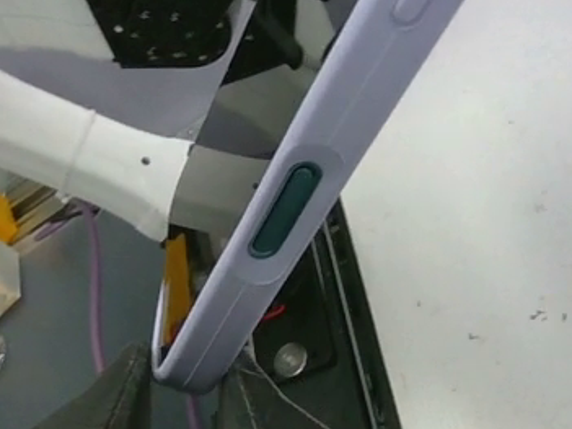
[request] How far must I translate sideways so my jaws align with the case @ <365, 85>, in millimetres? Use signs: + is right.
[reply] +26
